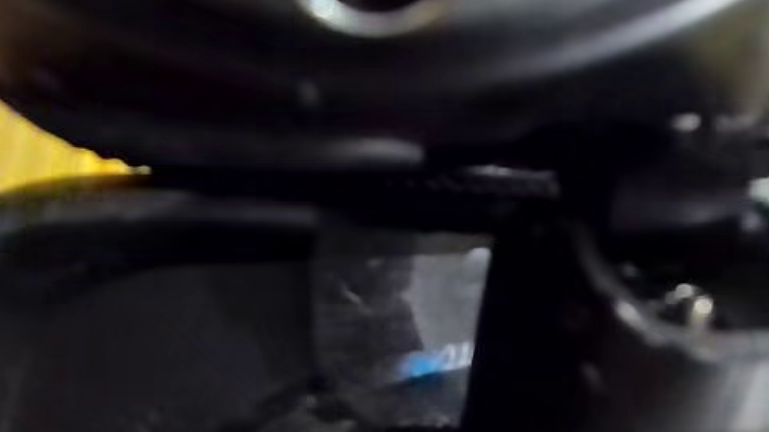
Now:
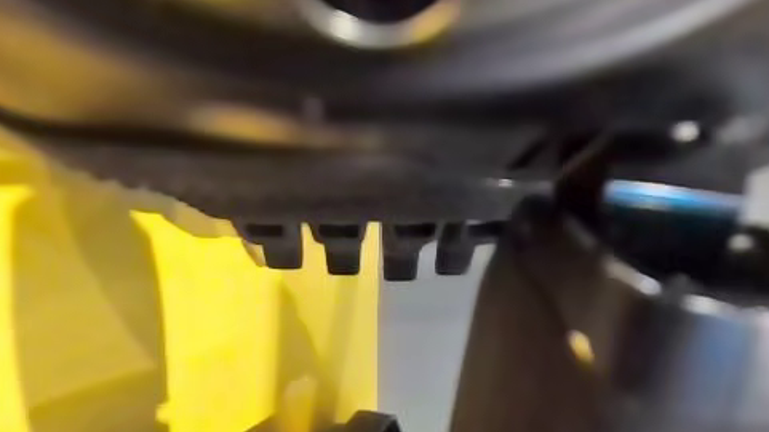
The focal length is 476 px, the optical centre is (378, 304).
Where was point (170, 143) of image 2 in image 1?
on the gripper
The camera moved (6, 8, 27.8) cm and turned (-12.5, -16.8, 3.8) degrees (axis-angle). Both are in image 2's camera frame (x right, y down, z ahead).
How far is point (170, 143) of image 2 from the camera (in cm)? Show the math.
Same point in image 1: it moves with the camera, so can't triangulate
Depth by eye ≈ 5.4 cm
